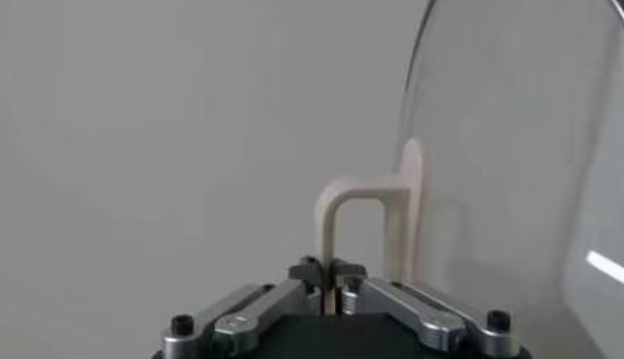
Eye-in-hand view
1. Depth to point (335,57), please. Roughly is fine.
53 centimeters
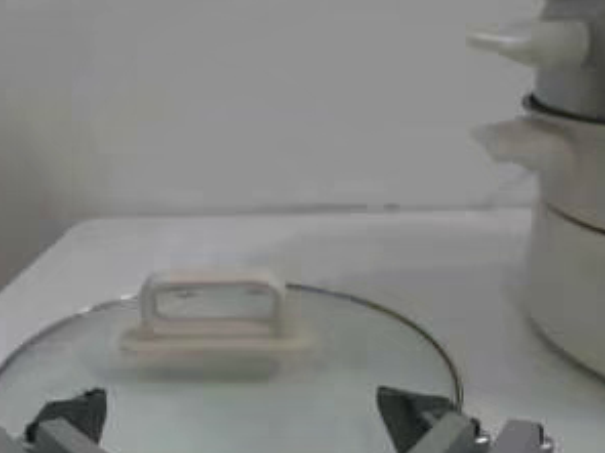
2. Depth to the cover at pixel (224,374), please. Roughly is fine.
40 centimeters
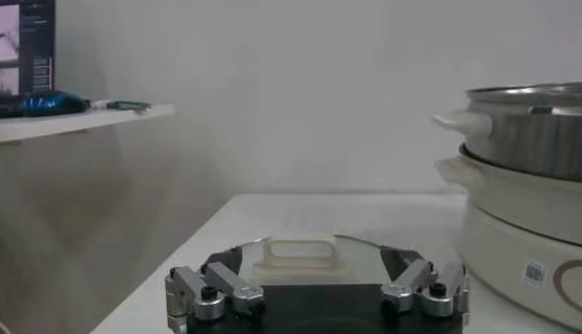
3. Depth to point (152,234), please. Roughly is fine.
86 centimeters
